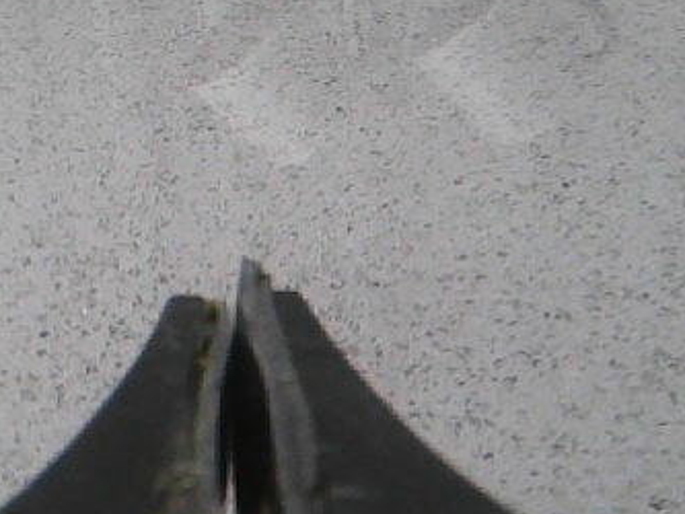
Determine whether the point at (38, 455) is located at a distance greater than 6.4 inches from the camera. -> Yes.
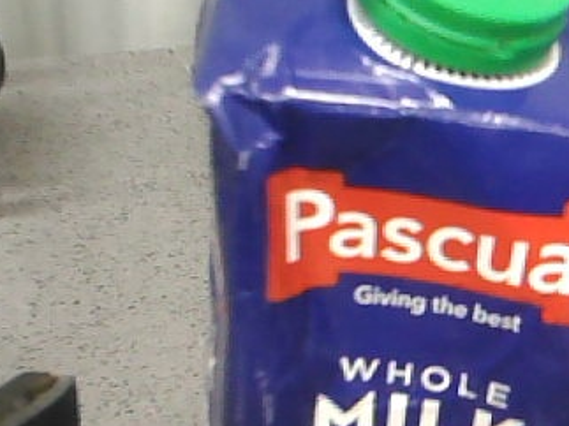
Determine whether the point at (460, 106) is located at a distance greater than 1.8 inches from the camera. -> Yes.
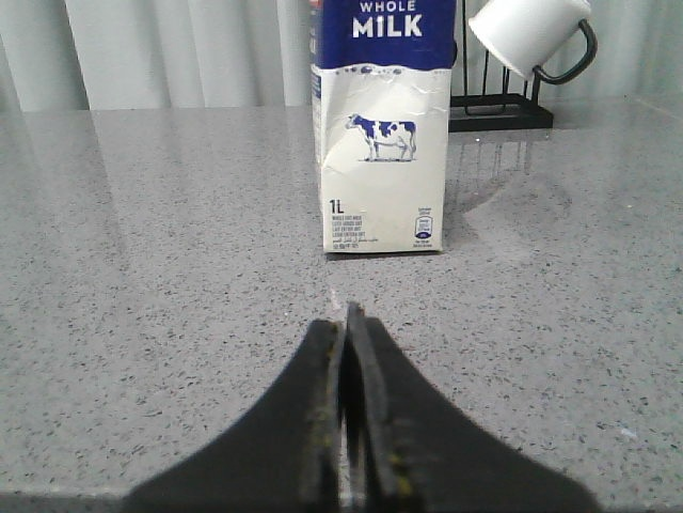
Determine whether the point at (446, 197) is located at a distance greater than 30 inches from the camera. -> No.
